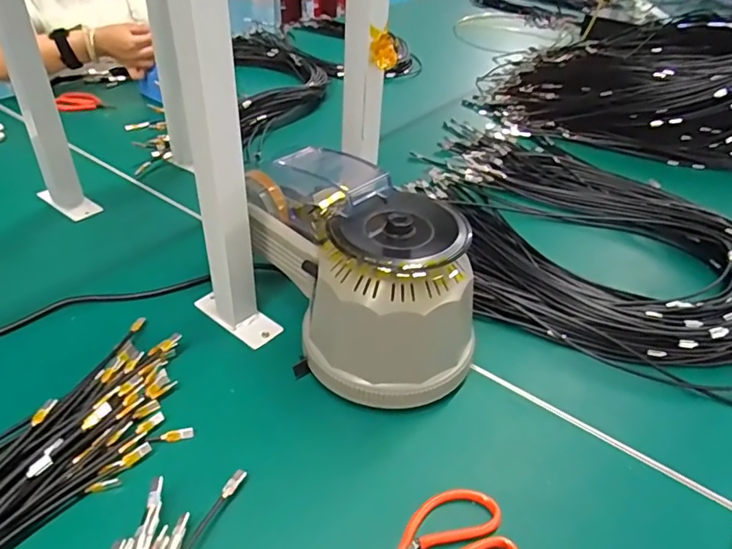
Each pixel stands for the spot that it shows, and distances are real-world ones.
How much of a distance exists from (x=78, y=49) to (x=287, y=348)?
2.616 feet

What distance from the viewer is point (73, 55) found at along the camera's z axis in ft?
3.21

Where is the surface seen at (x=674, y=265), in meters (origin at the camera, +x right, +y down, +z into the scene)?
(0.398, -0.011, 0.690)

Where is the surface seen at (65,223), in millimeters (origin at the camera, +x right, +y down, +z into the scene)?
(-385, -65, 683)

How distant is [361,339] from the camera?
431mm

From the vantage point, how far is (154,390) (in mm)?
466

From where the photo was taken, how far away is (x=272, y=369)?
501mm

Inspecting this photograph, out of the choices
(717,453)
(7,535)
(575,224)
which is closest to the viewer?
(7,535)

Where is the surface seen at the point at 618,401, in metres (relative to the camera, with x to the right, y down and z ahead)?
(0.245, 0.123, 0.517)

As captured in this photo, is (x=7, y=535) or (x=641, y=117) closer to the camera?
(x=7, y=535)

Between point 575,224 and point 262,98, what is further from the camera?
point 262,98

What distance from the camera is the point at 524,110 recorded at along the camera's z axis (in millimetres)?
1026

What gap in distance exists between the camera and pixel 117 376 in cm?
45.3

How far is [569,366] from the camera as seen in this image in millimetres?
527

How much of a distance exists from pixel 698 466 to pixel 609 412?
9.1 cm

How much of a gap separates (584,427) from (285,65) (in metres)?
1.02

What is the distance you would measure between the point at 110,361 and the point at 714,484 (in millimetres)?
567

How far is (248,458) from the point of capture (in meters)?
0.42

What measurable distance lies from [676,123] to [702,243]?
1.056 feet

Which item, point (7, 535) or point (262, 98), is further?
point (262, 98)

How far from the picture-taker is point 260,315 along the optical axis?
559mm

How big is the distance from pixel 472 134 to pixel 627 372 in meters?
0.56

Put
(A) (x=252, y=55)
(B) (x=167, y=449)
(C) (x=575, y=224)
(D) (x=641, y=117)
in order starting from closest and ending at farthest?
(B) (x=167, y=449) → (C) (x=575, y=224) → (D) (x=641, y=117) → (A) (x=252, y=55)
